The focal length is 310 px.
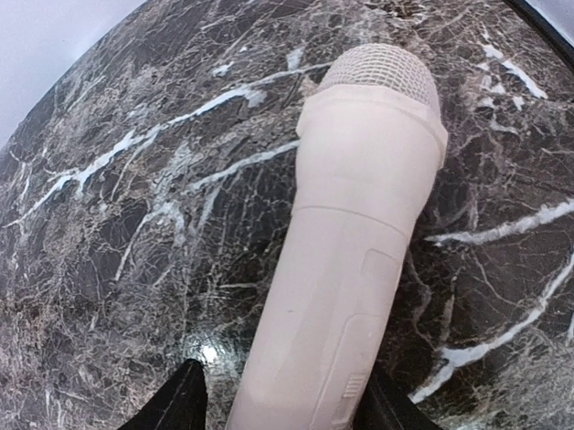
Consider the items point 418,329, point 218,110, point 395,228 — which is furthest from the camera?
point 218,110

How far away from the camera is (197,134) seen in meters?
0.15

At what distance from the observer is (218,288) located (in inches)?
5.20

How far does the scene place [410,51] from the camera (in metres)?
0.13

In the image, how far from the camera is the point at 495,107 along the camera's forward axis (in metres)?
0.11

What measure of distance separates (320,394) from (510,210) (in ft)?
0.32

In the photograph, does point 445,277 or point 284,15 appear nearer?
point 445,277

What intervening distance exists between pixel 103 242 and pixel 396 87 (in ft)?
0.55

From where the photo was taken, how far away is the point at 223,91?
0.15 meters

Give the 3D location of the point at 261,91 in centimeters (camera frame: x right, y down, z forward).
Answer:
(-1.2, -6.1, 14.7)

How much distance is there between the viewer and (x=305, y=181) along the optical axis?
8.7cm

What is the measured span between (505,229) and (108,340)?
201 mm

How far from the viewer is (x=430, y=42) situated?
4.93 inches

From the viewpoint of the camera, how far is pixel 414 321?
105 mm

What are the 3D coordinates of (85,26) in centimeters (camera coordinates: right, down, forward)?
(-19.8, -18.9, 22.6)

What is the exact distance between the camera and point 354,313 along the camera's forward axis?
75 mm

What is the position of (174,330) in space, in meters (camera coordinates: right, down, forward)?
(-0.053, 0.054, 0.135)

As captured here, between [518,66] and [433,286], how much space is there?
0.367 feet

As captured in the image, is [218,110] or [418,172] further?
[218,110]

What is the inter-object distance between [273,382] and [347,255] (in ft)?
0.12

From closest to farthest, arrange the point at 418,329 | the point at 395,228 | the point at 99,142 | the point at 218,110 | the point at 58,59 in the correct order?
the point at 395,228
the point at 418,329
the point at 218,110
the point at 99,142
the point at 58,59

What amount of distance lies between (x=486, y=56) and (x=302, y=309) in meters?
0.14

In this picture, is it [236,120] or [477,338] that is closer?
[477,338]
